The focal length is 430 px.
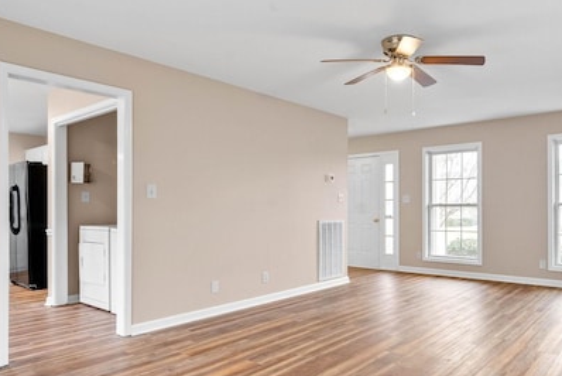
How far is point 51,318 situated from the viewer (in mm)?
4529

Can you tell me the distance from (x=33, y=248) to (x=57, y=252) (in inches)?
50.2

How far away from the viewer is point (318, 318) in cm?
425

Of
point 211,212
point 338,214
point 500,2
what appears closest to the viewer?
point 500,2

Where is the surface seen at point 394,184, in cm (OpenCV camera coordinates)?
(205, -6, 754)

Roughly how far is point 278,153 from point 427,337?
109 inches

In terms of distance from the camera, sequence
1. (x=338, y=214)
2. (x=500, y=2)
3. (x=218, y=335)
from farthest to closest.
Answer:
(x=338, y=214)
(x=218, y=335)
(x=500, y=2)

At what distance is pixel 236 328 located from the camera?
3.97m

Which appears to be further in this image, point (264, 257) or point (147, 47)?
point (264, 257)

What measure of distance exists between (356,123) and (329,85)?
2.14 m

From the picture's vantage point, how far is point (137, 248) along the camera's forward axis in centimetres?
396

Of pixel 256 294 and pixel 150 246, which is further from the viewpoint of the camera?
pixel 256 294

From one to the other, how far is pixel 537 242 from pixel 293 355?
448cm

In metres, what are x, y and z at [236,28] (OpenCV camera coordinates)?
(-0.32, -1.20, 3.37)

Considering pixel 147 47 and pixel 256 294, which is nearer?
pixel 147 47

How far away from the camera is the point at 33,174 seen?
6.16 metres

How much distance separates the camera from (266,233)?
201 inches

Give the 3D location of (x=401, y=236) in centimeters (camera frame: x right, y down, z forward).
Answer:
(214, 86, 737)

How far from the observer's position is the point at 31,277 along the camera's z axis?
6149 millimetres

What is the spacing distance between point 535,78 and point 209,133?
343cm

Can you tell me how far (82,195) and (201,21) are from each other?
307 cm

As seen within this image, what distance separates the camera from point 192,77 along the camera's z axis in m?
4.47

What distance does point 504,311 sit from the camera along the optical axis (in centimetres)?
432
